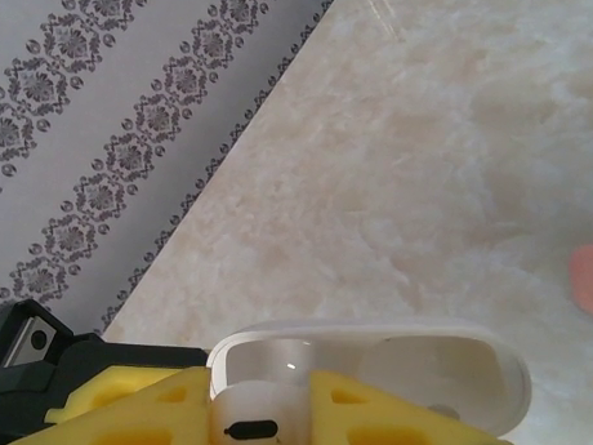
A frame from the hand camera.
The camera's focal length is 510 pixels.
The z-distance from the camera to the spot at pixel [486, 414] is 0.10 metres.
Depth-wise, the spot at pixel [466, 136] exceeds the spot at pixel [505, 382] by 0.35 metres.
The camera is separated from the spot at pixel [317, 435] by 0.07 metres.
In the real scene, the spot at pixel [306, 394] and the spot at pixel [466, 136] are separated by 0.40 metres, point to point.
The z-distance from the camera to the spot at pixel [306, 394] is 0.08 metres.
